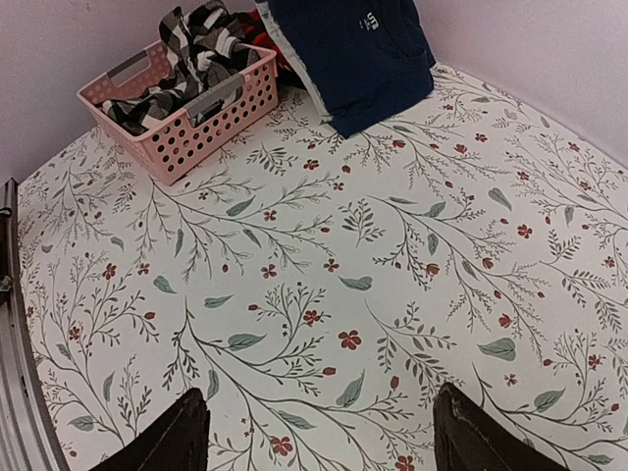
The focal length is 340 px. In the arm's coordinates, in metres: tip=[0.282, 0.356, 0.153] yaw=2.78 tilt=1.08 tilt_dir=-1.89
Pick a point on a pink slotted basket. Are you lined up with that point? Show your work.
Pink slotted basket: at (173, 146)
Spot straight below the gripper: (339, 429)
Offset right in the picture ≈ -0.165 m
Offset up in the picture ≈ 0.269 m
Picture right, in the arm's axes = (cos(yaw), sin(yaw)) = (cos(2.78), sin(2.78)) = (-0.935, 0.354)
Picture up, in the arm's axes = (-sin(yaw), cos(yaw)) = (-0.354, -0.935)
Move = offset right × picture right + offset up × picture up = -0.165 × (-0.935, 0.354) + 0.269 × (-0.354, -0.935) = (0.059, -0.310) m
Target = tip + move = (0.282, 0.356) + (0.059, -0.310) = (0.341, 0.046) m
Distance to move = √(0.059² + (-0.310)²) = 0.316 m
Lined up (within 0.02 m)? 0.316 ≥ 0.02, so no
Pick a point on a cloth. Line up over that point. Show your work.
Cloth: at (208, 53)
Spot straight below the gripper: (339, 429)
Offset right in the picture ≈ -0.135 m
Offset up in the picture ≈ 0.391 m
Picture right, in the arm's axes = (cos(yaw), sin(yaw)) = (cos(2.78), sin(2.78)) = (-0.935, 0.354)
Picture up, in the arm's axes = (-sin(yaw), cos(yaw)) = (-0.354, -0.935)
Move = offset right × picture right + offset up × picture up = -0.135 × (-0.935, 0.354) + 0.391 × (-0.354, -0.935) = (-0.012, -0.413) m
Target = tip + move = (0.282, 0.356) + (-0.012, -0.413) = (0.270, -0.057) m
Distance to move = √((-0.012)² + (-0.413)²) = 0.413 m
Lined up already (within 0.02 m)? 0.413 ≥ 0.02, so no
